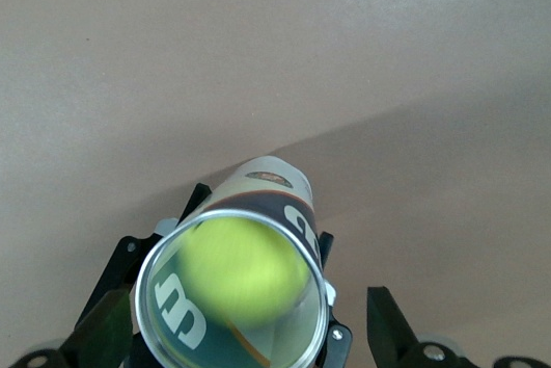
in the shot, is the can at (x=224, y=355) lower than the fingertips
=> Yes.
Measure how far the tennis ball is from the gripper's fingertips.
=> 0.025 m.
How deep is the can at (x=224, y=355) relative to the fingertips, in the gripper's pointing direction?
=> 0.009 m.
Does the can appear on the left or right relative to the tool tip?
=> Left.
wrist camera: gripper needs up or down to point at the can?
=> Down.
